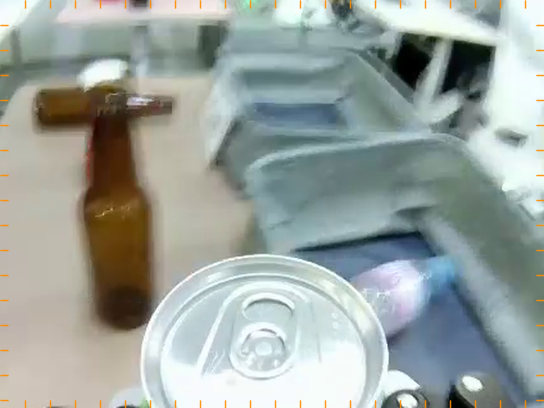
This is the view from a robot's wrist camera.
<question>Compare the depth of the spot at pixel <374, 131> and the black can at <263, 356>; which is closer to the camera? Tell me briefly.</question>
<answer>The black can at <263, 356> sits closer.</answer>
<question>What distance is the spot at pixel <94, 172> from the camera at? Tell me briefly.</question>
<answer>It's 0.276 m away.</answer>
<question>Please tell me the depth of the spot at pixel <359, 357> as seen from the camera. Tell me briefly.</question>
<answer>0.102 m or so.</answer>
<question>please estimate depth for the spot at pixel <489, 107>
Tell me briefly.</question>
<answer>Roughly 0.710 m from the viewpoint.</answer>
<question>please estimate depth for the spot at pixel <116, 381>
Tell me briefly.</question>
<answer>Close to 0.312 m.</answer>
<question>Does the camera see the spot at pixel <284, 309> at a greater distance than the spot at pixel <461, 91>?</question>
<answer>nope</answer>
